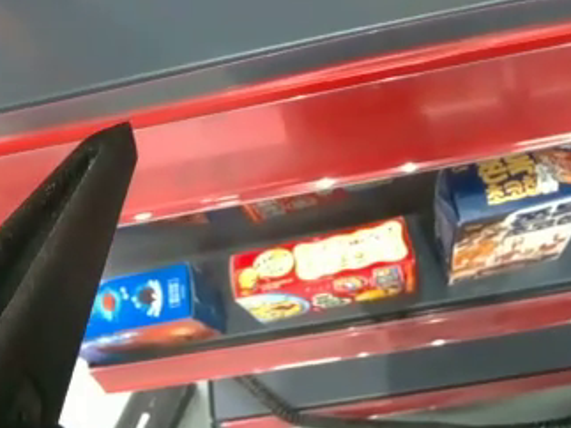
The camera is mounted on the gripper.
Q: Could you estimate the x, y, z coordinates of the red edge strip relative to the camera? I'd like them in millimetres, and the axes are x right, y forward, z up.
A: 172, 516, -121
